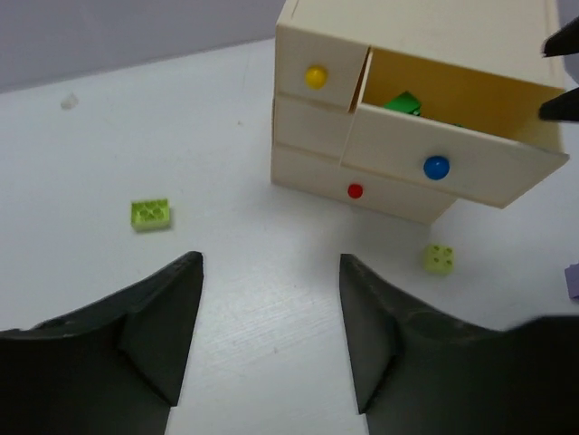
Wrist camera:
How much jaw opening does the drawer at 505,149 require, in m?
Around 0.098 m, I'd say.

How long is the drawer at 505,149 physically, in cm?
14.8 cm end to end.

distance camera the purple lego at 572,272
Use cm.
44.9 cm from the camera.

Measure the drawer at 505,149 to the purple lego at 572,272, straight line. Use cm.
That's roughly 31.3 cm.

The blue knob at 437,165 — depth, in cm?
About 27.3 cm from the camera.

